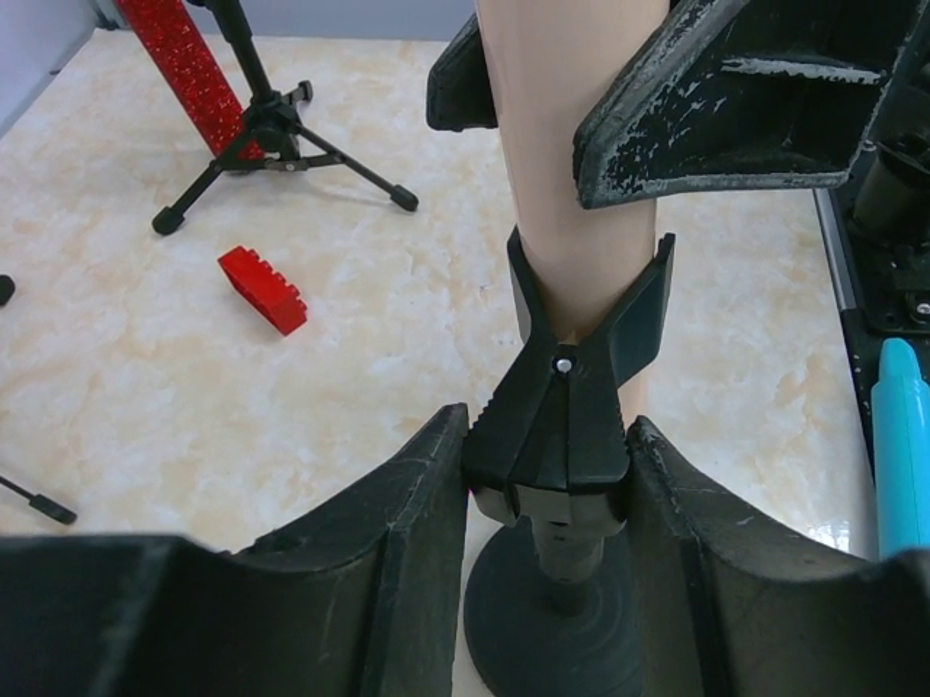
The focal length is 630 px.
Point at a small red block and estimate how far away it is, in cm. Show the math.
Pixel: (265, 288)
Edge pixels: (229, 252), (302, 325)
Apparent size = √((302 - 229)² + (325 - 252)²) = 103 px
Real size ≈ 7.0 cm
Depth = focal length · real size / apparent size = 630 · 7.0 / 103 = 42.8 cm
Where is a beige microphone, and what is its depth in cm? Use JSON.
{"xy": [541, 131], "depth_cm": 11.7}
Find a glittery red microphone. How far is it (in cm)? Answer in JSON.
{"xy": [186, 66], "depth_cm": 44.8}
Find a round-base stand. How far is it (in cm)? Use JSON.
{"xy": [547, 628], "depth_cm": 31.2}
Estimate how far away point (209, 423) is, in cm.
39.2
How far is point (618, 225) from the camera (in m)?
0.133
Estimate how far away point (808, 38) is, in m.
0.129
